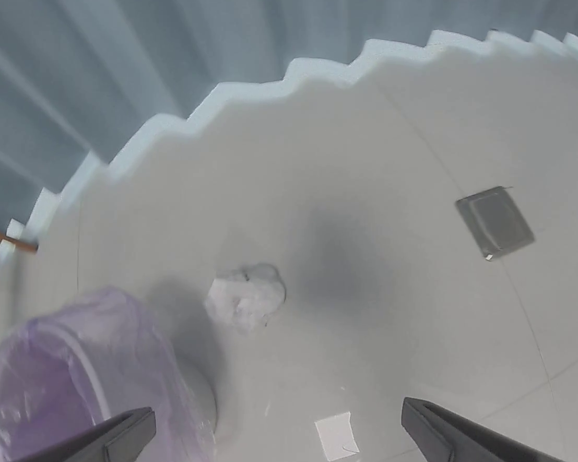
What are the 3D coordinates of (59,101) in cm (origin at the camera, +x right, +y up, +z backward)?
(-44.9, 27.9, -41.9)

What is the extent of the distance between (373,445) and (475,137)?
577 mm

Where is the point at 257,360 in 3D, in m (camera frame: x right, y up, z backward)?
(-0.047, -0.193, -0.372)

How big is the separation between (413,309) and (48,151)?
2.793ft

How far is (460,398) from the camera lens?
29.6 centimetres

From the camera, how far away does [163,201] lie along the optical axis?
0.53 meters

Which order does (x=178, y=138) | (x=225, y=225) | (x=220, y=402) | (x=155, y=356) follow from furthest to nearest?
1. (x=178, y=138)
2. (x=225, y=225)
3. (x=220, y=402)
4. (x=155, y=356)

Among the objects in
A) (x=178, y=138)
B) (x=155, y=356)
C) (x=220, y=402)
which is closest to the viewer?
(x=155, y=356)

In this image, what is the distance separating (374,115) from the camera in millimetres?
531

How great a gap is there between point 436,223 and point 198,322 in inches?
16.84

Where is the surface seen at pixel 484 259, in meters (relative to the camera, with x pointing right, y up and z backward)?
(0.314, -0.035, -0.379)

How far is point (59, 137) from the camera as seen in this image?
534mm

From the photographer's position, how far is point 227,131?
0.58 meters

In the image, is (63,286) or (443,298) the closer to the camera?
(443,298)

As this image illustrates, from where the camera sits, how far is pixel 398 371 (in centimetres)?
33.2

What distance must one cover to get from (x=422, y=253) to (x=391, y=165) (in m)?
0.17

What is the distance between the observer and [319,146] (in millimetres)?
518

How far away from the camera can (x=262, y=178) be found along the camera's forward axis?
1.674ft

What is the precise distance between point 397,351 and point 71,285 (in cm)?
65.3

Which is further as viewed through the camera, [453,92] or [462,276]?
[453,92]

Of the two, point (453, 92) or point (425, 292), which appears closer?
point (425, 292)

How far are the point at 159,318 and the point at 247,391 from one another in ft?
0.67

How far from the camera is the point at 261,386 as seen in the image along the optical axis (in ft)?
1.16
